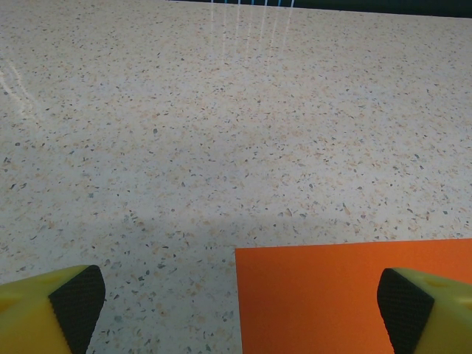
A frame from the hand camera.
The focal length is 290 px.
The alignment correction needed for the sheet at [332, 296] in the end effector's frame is 5 centimetres right and 6 centimetres down.
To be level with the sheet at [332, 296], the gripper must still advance 4 centimetres.
